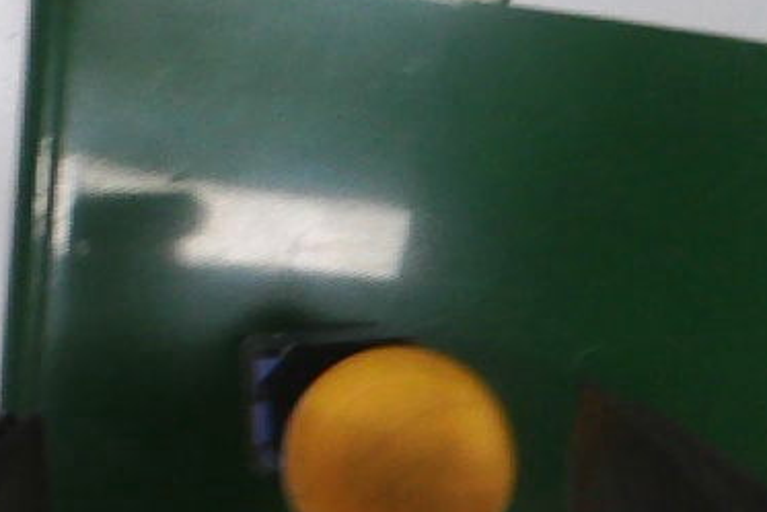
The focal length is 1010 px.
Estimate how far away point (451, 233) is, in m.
0.243
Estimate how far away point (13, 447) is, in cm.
11.3
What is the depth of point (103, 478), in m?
0.231
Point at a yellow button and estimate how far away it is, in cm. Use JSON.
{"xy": [397, 469], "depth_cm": 15.7}
